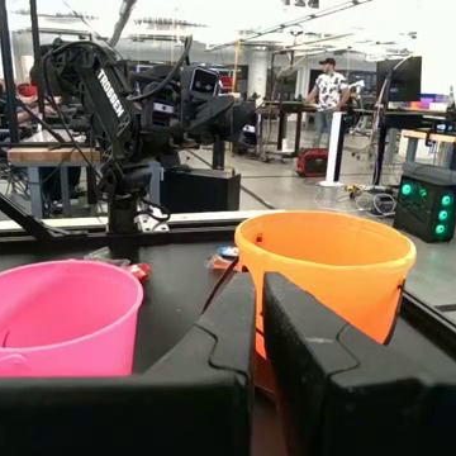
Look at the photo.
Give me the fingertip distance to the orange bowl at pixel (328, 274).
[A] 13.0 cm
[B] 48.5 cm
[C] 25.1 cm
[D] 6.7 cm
[C]
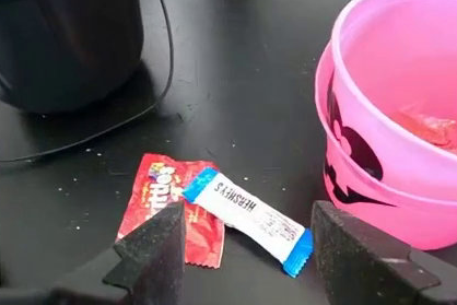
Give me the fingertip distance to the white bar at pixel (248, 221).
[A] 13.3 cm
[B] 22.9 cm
[A]
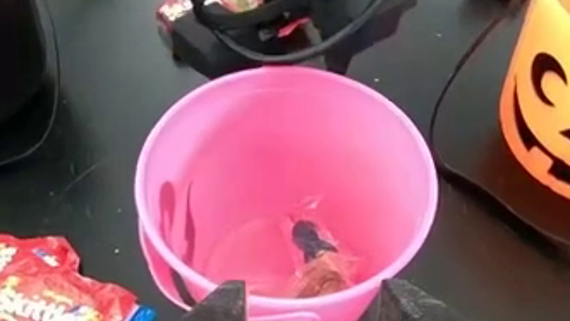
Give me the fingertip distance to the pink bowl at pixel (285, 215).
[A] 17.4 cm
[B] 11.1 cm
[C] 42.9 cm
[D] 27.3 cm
[D]
